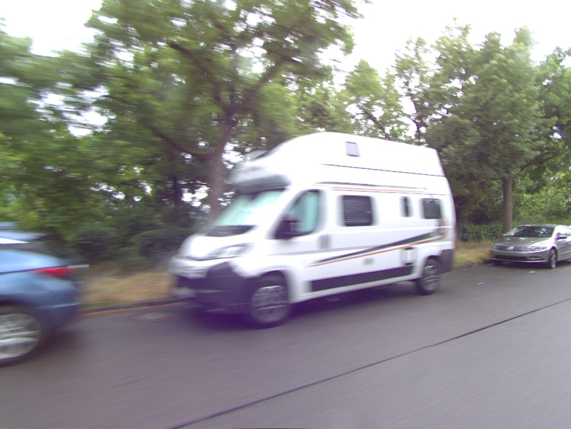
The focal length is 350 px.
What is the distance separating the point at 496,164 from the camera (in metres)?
15.5

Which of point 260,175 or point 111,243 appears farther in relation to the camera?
point 111,243

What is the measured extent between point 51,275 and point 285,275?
118 inches

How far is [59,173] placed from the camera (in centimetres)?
1172

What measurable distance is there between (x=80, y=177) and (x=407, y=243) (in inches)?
437

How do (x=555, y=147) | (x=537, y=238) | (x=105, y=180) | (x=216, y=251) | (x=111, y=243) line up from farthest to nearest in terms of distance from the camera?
(x=555, y=147) > (x=105, y=180) > (x=537, y=238) > (x=111, y=243) > (x=216, y=251)

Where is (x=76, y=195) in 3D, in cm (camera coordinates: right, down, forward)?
(-736, -65, 1218)

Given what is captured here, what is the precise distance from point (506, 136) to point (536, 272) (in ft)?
16.7

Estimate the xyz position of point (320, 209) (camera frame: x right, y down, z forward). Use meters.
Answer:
(0.56, -0.08, 5.61)

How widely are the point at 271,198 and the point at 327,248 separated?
118 centimetres

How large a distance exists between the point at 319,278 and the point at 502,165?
46.8 ft

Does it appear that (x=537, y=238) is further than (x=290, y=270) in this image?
Yes

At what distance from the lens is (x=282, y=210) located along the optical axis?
5.29m

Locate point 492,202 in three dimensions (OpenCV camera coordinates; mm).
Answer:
(13270, -749, 22978)

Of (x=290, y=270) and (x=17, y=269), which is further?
(x=290, y=270)

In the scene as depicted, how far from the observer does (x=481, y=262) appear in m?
12.4

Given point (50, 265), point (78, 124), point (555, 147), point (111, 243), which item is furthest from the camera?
point (555, 147)

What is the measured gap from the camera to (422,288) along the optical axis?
7.33m

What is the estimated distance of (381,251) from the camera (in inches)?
257

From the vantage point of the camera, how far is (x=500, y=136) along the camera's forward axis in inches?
508

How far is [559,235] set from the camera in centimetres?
1238

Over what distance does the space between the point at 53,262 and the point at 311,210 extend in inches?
141

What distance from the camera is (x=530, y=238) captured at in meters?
11.9
